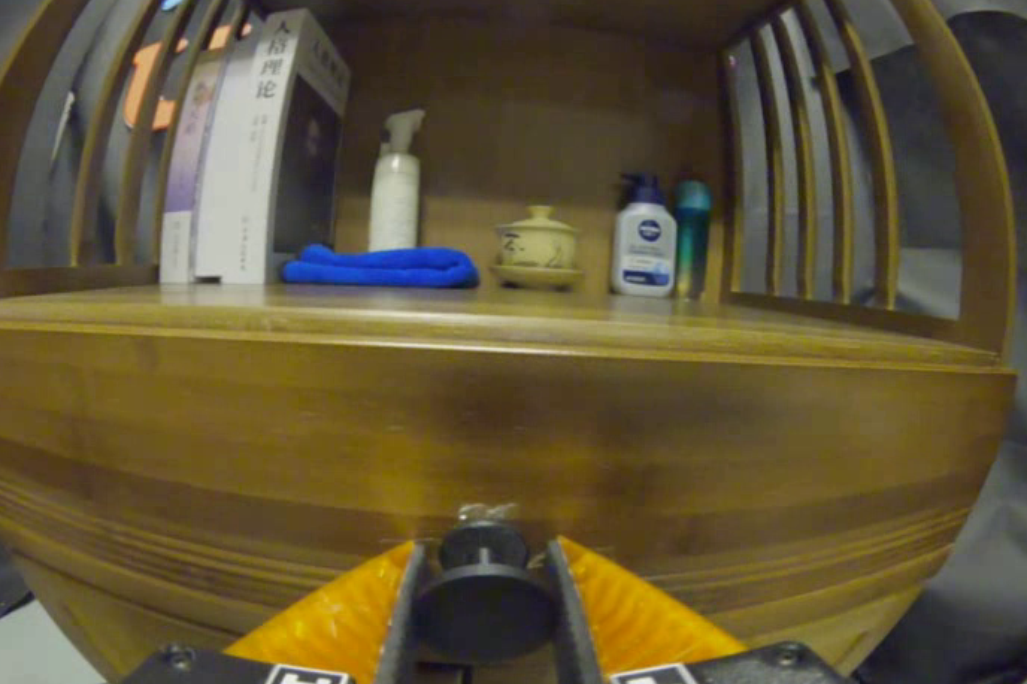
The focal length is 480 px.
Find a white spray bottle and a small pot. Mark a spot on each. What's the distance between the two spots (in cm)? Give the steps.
White spray bottle: at (394, 173), depth ≈ 42.0 cm
Small pot: at (533, 241), depth ≈ 39.9 cm
Offset across the image ≈ 15.4 cm
Depth offset = 42.0 - 39.9 = 2.1 cm
Distance = sqrt(offset across the image^2 + depth offset^2) = sqrt(15.4^2 + 2.1^2) = 15.5 cm
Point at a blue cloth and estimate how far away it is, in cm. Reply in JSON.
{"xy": [427, 266], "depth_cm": 33.4}
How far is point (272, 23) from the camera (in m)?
0.27
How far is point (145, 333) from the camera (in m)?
0.12
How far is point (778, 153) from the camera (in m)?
0.35
